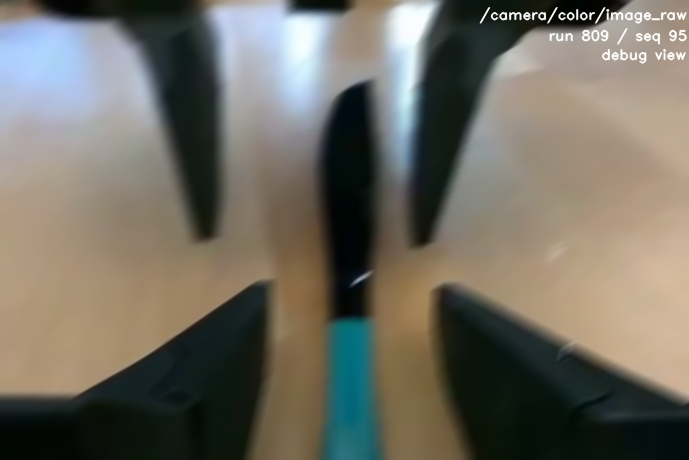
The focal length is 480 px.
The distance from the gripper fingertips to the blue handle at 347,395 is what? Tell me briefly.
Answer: Around 2.2 cm, I'd say.
